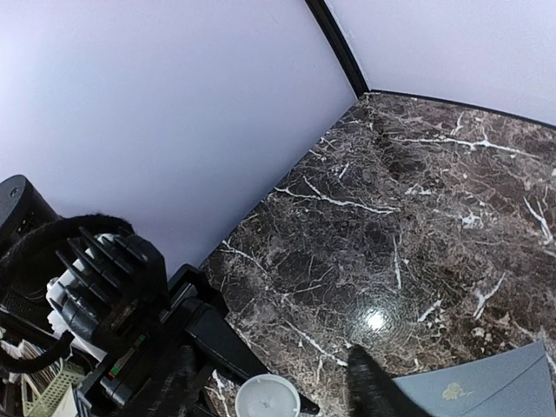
Which direction, right or left as seen by the camera, moves the small white cap @ x=267, y=395 horizontally farther from the envelope?

left

Suppose the arm on whichever side of the frame is closer handles the envelope. Is that the right-side arm?

yes

